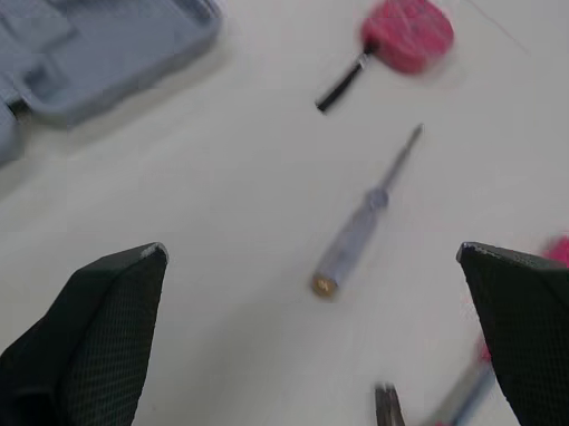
Tell me which of the point at x=541, y=315 and the point at x=267, y=316 is more distant from the lens.

the point at x=267, y=316

What depth does the camera see the point at x=233, y=85 at (millimeters)? Roughly is fine.

259 millimeters

Compare the point at x=278, y=322 with the point at x=204, y=47: which one is closer to the camera?

the point at x=278, y=322

distance the point at x=541, y=315 and the point at x=233, y=85
Answer in millimeters. Roughly is fine.

221 millimeters

Estimate the distance from the camera to the point at x=57, y=342. Answer in millimeters. Roughly is fine.

60 millimeters

What distance is the point at x=424, y=160 from the camera at (millimeters)? Roughly is fine.

275 millimeters

Say how far the point at x=424, y=160 is from the point at x=278, y=322. Answer in millimeters. Roughly is fine.

139 millimeters

How far are the point at x=267, y=316 and the point at x=204, y=47 from each other (millimeters)? Roughly is fine.

159 millimeters

